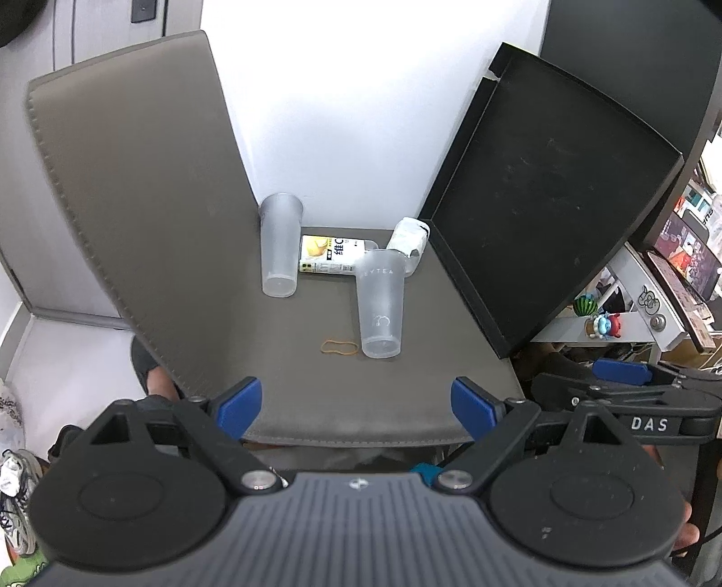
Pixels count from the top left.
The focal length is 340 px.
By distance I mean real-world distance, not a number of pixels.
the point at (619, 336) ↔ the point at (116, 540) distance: 482 mm.
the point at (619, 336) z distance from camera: 334 mm.
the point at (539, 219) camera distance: 450 mm.
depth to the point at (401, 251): 556 mm.
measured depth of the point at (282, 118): 507 mm.
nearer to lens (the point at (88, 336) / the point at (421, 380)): The point at (421, 380).
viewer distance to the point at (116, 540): 34 mm.
